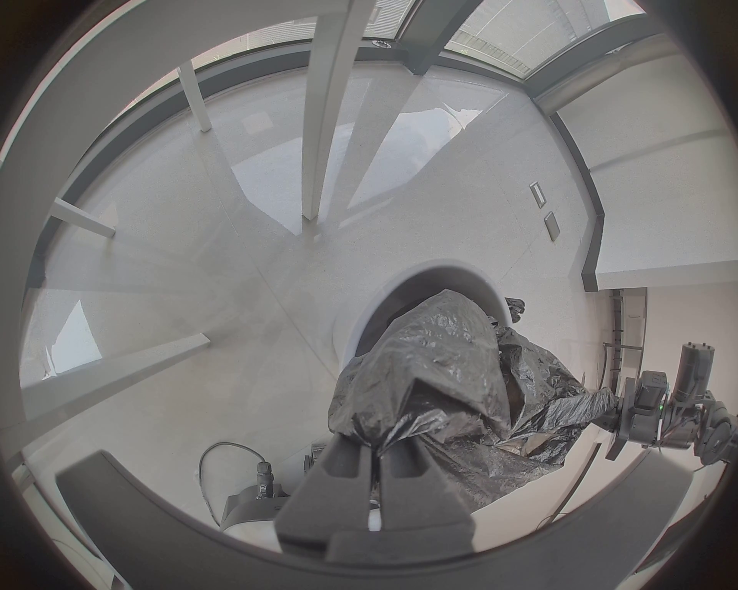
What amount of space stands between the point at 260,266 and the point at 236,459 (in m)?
0.427

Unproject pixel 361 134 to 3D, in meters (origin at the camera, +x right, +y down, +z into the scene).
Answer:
(-0.022, -0.413, 0.425)

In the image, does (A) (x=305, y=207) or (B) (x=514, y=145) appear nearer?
(A) (x=305, y=207)

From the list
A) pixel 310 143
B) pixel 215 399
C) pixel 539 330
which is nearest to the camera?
pixel 310 143

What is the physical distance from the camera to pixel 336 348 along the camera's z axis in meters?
0.392

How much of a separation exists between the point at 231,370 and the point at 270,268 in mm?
215

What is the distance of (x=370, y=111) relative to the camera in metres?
0.435

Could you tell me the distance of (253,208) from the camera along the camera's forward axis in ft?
1.146

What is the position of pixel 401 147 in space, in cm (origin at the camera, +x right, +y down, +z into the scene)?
(8.4, -40.3, 46.1)

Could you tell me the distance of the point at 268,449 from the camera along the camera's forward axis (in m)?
0.337

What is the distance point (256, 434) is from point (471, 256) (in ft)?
2.246

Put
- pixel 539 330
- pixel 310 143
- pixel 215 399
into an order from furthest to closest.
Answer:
pixel 539 330 > pixel 215 399 > pixel 310 143

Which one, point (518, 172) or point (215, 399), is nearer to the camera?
point (215, 399)

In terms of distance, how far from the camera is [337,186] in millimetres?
405

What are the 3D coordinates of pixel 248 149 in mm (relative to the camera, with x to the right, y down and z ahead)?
(-271, -327, 340)

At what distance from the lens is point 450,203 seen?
50.4cm

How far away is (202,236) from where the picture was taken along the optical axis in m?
0.315

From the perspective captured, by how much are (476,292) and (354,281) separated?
247 millimetres

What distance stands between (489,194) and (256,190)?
680 millimetres

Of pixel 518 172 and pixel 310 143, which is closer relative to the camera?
pixel 310 143

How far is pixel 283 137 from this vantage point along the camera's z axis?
36.4 centimetres

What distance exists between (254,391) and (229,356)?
0.085 meters

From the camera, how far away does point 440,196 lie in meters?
0.493
